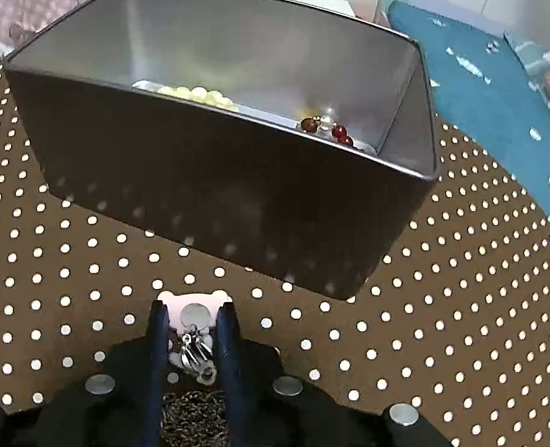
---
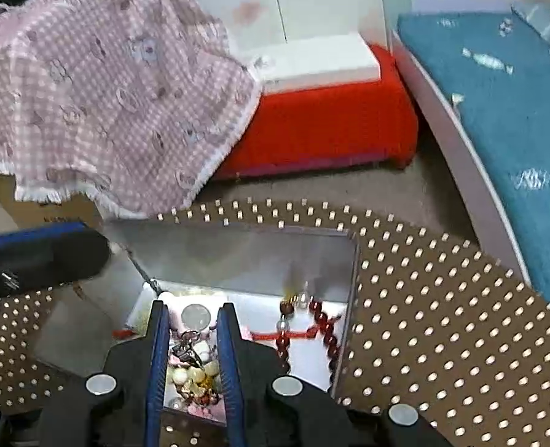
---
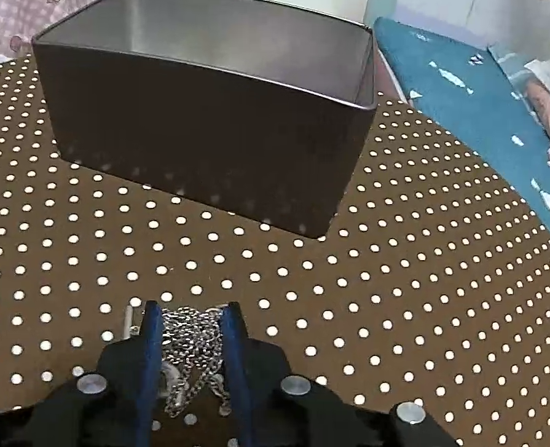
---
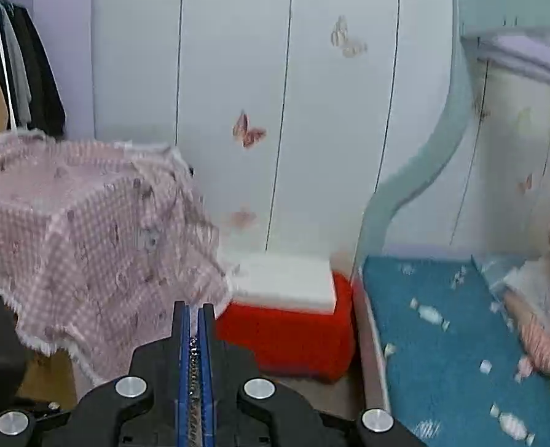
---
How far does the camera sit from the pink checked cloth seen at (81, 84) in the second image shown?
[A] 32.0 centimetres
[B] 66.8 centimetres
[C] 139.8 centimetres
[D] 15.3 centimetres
B
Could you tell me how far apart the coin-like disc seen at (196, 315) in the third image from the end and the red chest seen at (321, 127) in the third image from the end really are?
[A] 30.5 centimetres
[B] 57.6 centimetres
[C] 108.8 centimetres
C
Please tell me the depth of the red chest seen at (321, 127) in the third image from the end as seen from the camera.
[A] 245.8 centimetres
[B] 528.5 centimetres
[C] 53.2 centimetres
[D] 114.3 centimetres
D
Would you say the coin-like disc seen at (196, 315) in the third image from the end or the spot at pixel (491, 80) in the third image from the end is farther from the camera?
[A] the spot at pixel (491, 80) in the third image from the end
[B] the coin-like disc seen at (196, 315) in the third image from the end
A
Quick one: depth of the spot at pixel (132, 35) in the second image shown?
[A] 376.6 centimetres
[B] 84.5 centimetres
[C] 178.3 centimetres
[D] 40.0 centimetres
B
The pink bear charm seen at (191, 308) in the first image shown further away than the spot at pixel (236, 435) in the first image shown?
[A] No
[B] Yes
B
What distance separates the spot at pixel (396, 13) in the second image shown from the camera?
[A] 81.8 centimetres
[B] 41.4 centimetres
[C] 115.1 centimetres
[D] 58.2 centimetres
C
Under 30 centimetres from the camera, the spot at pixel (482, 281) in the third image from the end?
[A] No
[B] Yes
B
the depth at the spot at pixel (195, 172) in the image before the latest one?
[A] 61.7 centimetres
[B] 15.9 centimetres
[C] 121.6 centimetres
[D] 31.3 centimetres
B
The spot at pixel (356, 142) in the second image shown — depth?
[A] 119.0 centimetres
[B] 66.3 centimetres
A
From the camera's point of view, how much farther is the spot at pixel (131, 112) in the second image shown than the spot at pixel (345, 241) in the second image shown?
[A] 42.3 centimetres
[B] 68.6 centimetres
B
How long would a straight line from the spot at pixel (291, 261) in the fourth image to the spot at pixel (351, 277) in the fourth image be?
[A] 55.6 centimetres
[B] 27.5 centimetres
B
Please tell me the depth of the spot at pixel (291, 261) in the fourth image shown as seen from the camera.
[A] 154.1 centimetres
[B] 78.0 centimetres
A
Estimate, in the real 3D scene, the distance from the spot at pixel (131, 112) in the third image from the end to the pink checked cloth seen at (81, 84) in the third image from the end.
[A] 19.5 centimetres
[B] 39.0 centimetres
A
